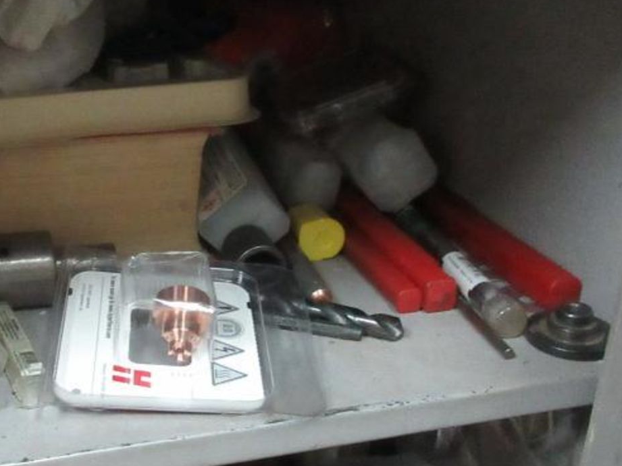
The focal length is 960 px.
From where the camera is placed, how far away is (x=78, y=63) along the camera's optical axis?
52cm

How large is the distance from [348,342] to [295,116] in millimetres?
211

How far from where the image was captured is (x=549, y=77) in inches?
22.5

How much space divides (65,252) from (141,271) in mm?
48

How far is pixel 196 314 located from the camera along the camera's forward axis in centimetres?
51

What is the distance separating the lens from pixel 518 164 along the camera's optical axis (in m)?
0.61

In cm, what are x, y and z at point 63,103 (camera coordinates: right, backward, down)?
(-13, -51, -7)

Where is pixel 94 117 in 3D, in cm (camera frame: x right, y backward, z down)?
(-12, -52, -6)

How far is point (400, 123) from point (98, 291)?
29 cm

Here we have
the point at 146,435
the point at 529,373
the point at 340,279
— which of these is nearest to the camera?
the point at 146,435

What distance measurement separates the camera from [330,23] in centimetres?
75

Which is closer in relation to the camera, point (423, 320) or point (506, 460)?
point (423, 320)

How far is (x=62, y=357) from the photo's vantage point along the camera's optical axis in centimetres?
46

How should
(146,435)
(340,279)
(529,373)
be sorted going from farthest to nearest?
(340,279)
(529,373)
(146,435)

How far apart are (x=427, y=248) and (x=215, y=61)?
7.0 inches

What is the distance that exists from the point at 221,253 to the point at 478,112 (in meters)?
0.19

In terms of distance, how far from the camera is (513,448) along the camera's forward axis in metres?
0.66

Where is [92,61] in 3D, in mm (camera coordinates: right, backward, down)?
(-124, -533, -98)

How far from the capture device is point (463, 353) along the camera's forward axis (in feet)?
1.73

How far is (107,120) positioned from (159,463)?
197 millimetres

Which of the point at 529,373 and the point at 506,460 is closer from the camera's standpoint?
the point at 529,373

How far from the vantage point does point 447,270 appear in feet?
1.94

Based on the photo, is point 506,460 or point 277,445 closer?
point 277,445
